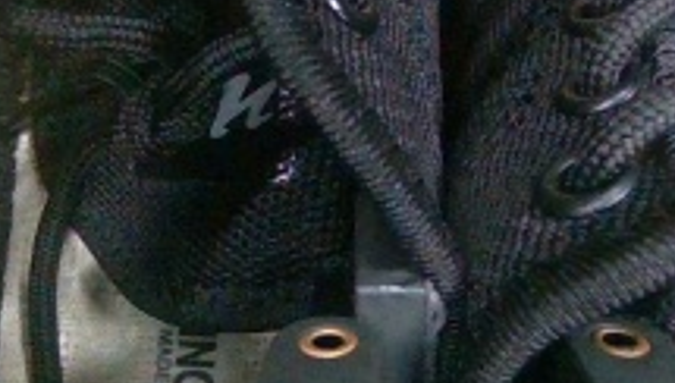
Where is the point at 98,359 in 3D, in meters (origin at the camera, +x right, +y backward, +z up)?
(-0.046, -0.134, -0.033)

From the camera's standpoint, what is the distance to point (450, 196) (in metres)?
0.094

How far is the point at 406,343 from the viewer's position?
0.083 meters

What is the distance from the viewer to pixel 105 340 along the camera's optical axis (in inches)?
5.26

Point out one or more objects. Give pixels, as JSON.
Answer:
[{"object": "black shoes", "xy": [651, 73]}]

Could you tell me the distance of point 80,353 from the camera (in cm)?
13.5

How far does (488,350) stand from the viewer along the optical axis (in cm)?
7.9

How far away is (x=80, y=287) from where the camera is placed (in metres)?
0.136

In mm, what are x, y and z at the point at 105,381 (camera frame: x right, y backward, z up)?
(-45, -133, -37)

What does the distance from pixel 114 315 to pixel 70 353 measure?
12mm

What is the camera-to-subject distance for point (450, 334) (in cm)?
8.4

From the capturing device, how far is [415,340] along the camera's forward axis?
3.27 inches
